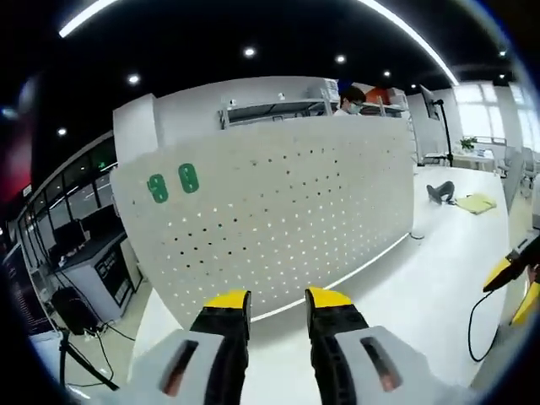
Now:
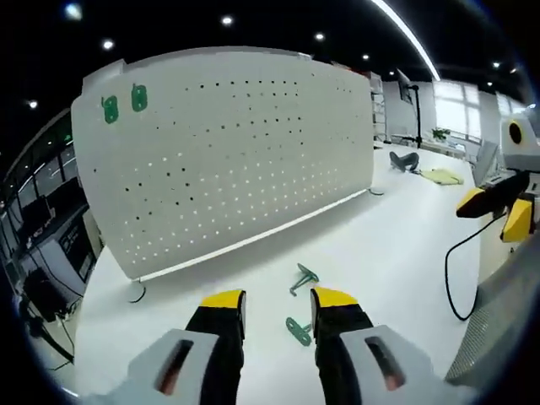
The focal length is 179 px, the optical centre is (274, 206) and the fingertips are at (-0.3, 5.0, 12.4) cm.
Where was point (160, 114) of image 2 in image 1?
[209, 191]
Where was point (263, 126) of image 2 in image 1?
[302, 188]
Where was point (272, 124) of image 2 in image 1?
[311, 185]
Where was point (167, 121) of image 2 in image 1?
[215, 198]
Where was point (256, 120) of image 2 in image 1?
[294, 184]
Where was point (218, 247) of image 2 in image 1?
[269, 304]
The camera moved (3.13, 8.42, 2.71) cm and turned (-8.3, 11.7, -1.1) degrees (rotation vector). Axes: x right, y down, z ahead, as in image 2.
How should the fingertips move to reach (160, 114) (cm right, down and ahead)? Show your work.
Match in image 1: (209, 191)
Lens distortion: too large to triangulate
Estimated depth ~ 20.1 cm
Right of the camera ~ -17.1 cm
Down from the camera ~ -13.9 cm
Offset = (right, down, depth) - fingertips = (-17.1, -13.9, 20.1) - (-0.3, 5.0, 12.4) = (-16.8, -18.9, 7.7) cm
Would the fingertips close on that exact spot? no
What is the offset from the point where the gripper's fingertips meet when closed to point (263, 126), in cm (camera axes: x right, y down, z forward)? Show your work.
Match in image 1: (302, 188)
Lens distortion: too large to triangulate
Estimated depth ~ 29.3 cm
Right of the camera ~ -1.9 cm
Down from the camera ~ -14.3 cm
Offset = (right, down, depth) - fingertips = (-1.9, -14.3, 29.3) - (-0.3, 5.0, 12.4) = (-1.6, -19.3, 16.9) cm
Would the fingertips close on that exact spot? no
